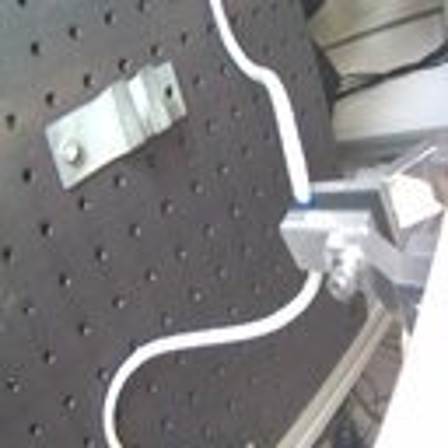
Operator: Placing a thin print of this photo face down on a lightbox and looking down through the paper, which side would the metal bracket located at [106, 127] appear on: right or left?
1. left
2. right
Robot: 2. right
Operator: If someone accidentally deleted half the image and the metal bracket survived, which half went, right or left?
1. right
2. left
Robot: 1. right
